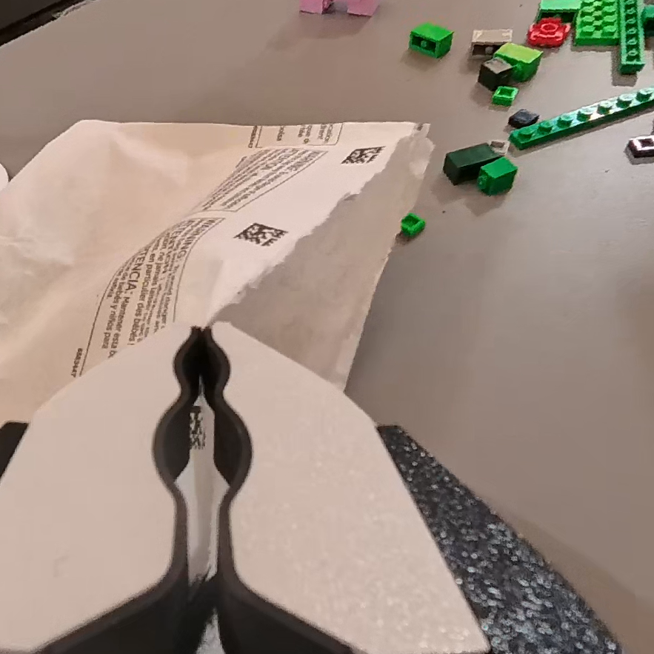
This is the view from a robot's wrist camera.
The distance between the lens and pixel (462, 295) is two hundred twelve millimetres.
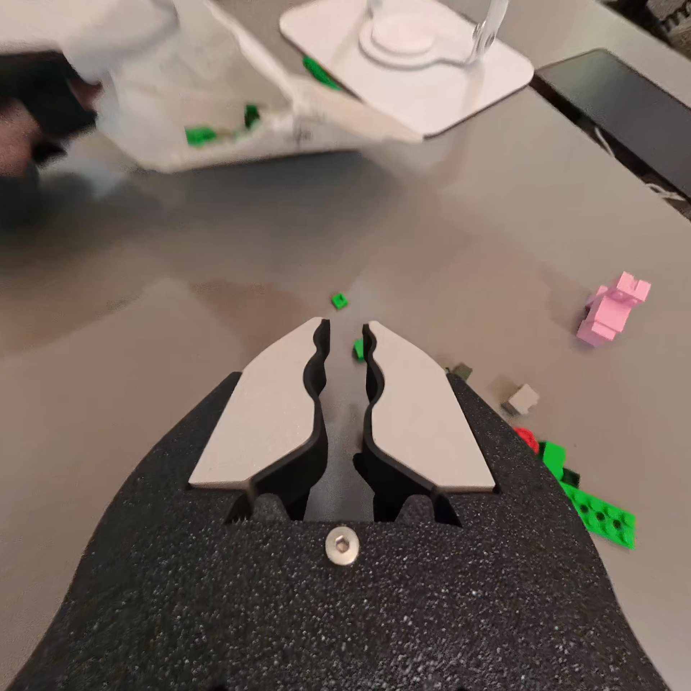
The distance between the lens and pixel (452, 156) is two hundred forty millimetres.
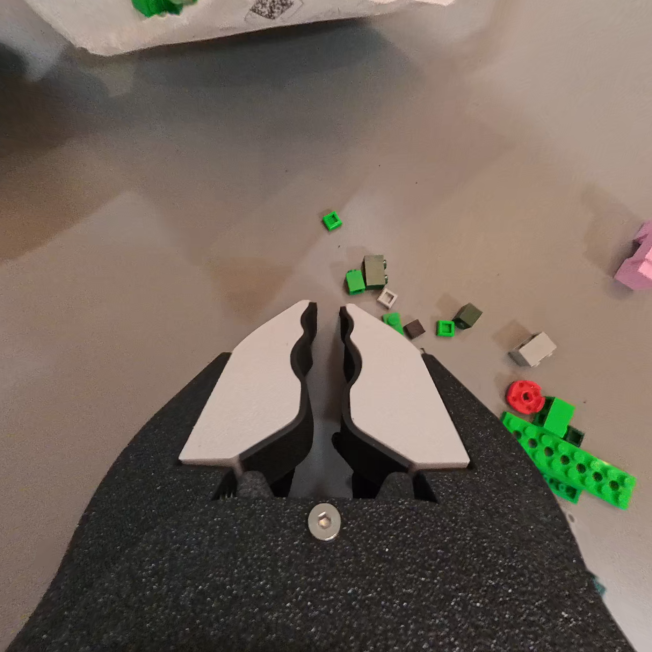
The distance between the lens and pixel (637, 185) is one hundred fifty-five millimetres.
